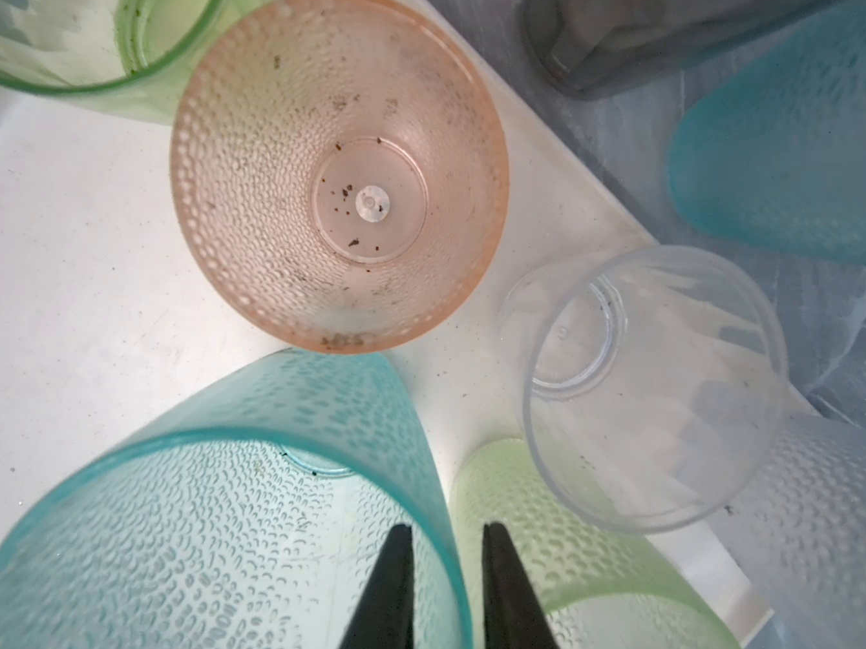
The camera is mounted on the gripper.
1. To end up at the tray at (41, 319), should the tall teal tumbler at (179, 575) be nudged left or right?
left
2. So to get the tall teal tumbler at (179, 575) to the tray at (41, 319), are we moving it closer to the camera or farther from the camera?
farther
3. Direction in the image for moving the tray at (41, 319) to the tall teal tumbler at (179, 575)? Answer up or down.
down
